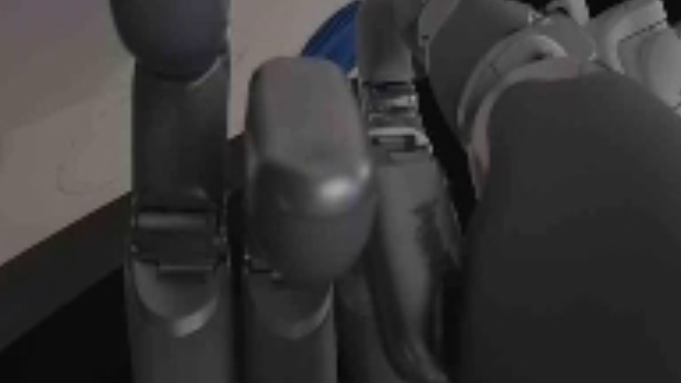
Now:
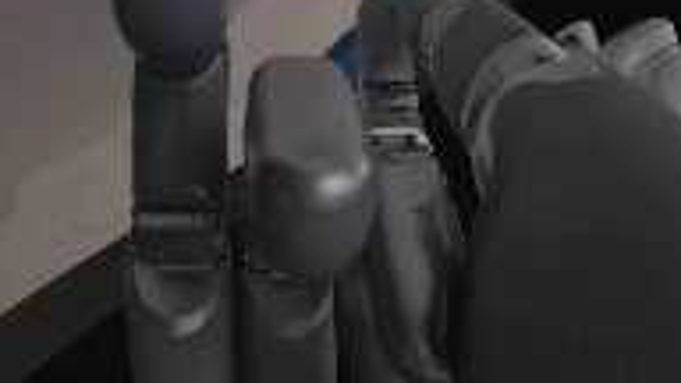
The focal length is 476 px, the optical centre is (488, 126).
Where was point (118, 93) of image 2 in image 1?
[109, 50]
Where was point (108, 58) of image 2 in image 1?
[101, 11]
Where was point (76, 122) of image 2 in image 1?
[66, 76]
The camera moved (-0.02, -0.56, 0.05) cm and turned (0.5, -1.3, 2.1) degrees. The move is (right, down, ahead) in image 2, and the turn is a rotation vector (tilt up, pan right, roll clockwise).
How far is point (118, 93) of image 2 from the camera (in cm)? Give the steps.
In image 1: (109, 50)
Lens distortion: too large to triangulate
Depth ≈ 12.5 cm
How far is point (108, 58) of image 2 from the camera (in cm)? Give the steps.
In image 1: (101, 11)
Lens distortion: too large to triangulate
Depth ≈ 10.9 cm
